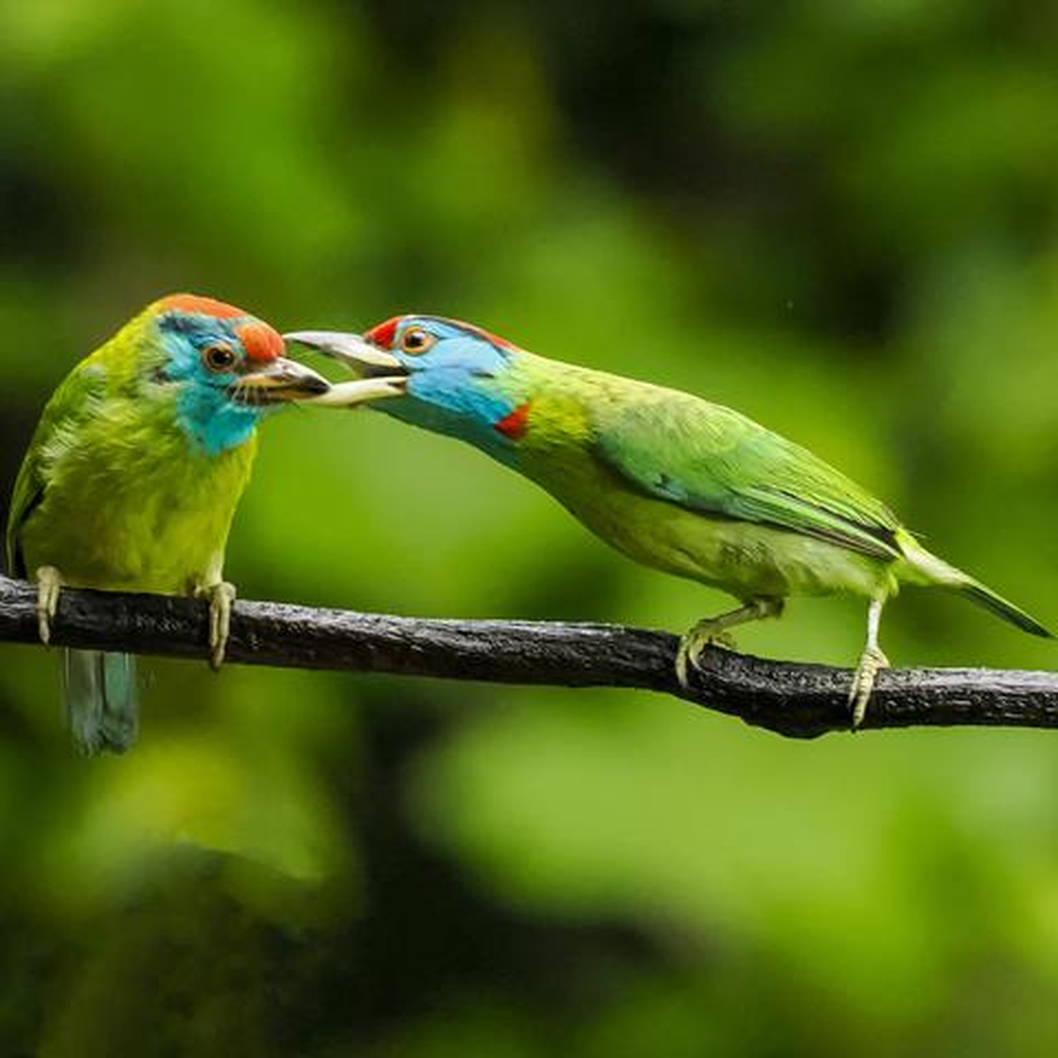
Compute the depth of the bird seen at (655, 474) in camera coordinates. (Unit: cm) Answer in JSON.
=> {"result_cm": 86.4}
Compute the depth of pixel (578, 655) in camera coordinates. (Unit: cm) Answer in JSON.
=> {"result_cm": 85.7}
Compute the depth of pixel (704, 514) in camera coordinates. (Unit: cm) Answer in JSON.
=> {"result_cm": 87.6}
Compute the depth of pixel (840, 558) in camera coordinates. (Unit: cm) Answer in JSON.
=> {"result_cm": 86.7}
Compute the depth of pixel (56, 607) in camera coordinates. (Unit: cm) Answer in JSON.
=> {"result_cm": 86.8}
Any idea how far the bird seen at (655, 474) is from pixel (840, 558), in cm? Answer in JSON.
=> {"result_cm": 5.3}
